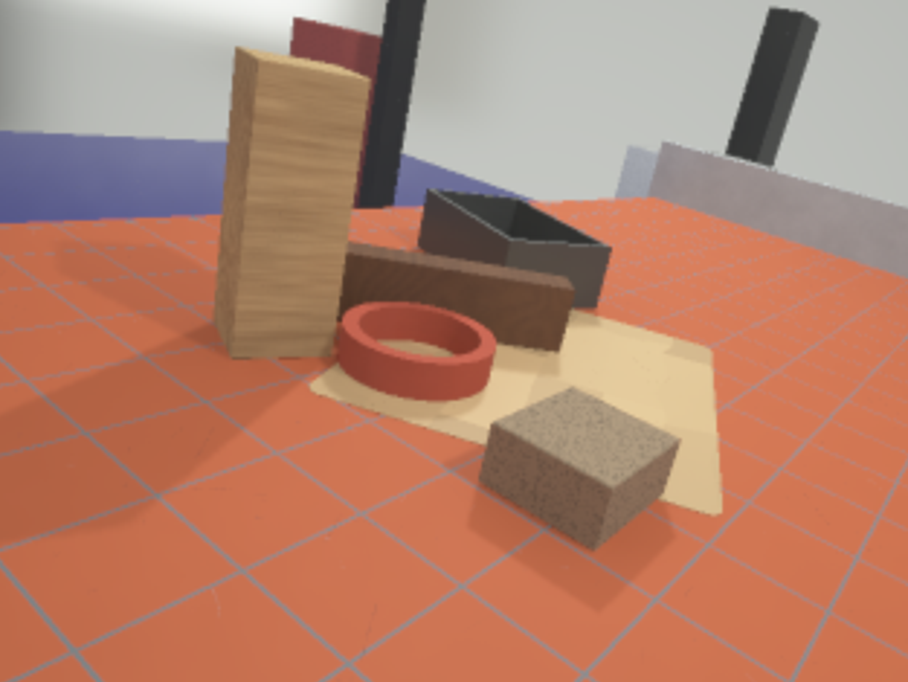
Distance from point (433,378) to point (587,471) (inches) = 5
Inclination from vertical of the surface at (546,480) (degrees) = 0
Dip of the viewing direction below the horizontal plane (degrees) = 22
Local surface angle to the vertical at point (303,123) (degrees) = 0
